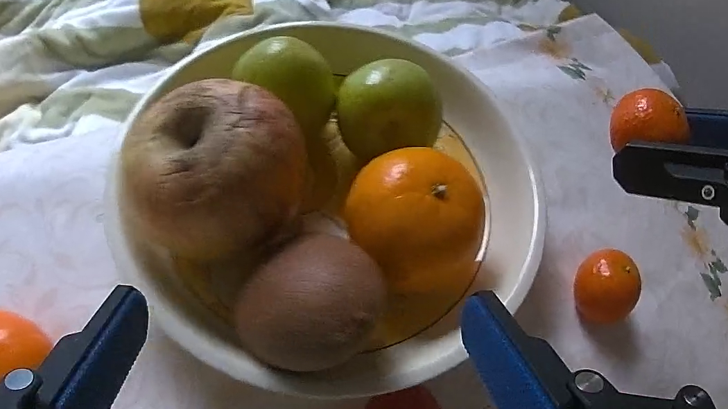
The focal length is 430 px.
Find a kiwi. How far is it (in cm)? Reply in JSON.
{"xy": [310, 303], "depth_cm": 12.2}
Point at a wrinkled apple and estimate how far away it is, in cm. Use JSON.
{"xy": [213, 168], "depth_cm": 13.7}
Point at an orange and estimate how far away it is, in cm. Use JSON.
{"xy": [417, 216], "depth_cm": 14.7}
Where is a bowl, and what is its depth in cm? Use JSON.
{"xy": [518, 168], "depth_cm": 19.2}
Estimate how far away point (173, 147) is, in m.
0.145
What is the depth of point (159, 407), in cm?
15.0
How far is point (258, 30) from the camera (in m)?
0.236
